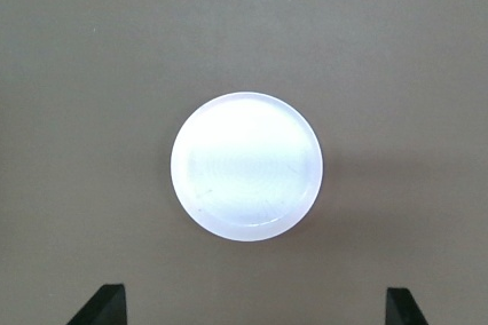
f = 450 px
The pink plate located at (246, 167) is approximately 187mm in width.
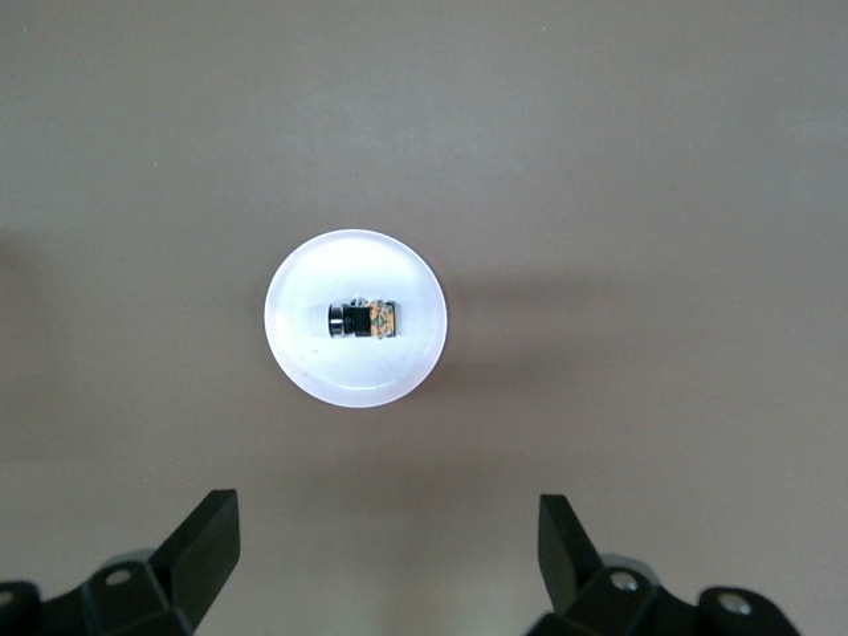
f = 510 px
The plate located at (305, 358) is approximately 187mm in width.
